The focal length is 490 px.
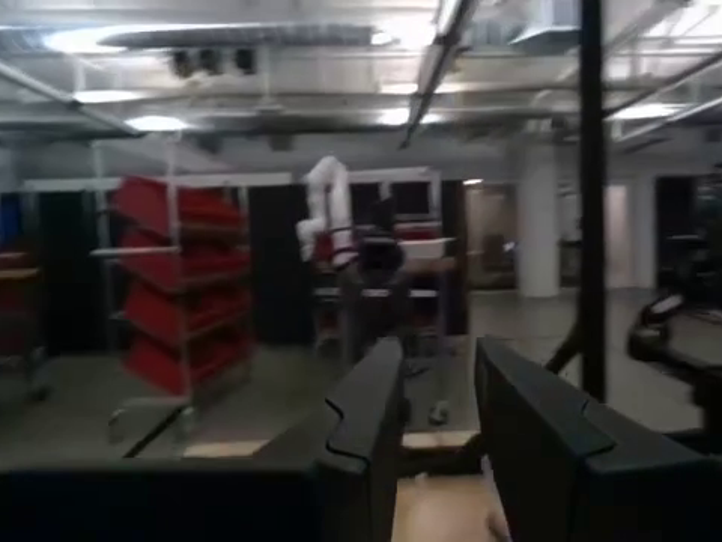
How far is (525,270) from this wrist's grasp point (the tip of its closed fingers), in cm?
492.6

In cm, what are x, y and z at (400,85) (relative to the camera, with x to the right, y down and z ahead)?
(32.5, -147.9, 387.1)

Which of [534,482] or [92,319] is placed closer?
[534,482]

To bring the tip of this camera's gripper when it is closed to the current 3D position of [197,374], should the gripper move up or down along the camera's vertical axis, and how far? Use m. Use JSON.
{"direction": "down", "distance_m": 0.558}

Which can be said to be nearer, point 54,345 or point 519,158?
point 54,345

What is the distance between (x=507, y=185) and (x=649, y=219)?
4.525 ft

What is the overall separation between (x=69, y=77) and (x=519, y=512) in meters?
4.578

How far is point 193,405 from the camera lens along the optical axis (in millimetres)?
2792

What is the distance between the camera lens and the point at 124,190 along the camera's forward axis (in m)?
2.739

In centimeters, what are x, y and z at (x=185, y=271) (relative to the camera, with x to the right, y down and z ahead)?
(-95.1, 0.4, 274.8)

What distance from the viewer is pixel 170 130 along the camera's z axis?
4.357m

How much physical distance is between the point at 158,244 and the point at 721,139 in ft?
15.969

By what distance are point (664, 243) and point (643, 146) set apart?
37.08 inches

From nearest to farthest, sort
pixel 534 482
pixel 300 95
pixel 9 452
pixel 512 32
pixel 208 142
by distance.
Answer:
pixel 534 482 → pixel 9 452 → pixel 512 32 → pixel 300 95 → pixel 208 142

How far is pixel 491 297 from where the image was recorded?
506.6cm

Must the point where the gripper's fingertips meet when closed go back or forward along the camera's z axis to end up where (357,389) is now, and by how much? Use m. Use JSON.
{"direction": "back", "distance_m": 0.029}

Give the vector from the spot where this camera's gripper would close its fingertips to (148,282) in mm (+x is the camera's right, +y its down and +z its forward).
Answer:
(-1160, 41, 2616)

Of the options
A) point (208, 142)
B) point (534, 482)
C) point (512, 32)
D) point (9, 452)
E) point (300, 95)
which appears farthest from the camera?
point (208, 142)

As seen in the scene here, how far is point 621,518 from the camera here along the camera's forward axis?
0.049 meters

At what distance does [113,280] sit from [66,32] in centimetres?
169.1

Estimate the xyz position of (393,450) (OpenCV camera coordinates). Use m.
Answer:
(0.006, 0.030, 0.082)

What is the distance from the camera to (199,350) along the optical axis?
286.4 centimetres

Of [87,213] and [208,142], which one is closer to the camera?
[87,213]

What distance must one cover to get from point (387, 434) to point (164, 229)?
9.265ft

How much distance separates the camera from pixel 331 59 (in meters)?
3.764

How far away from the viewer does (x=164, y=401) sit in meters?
2.791

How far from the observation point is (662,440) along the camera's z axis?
0.198ft
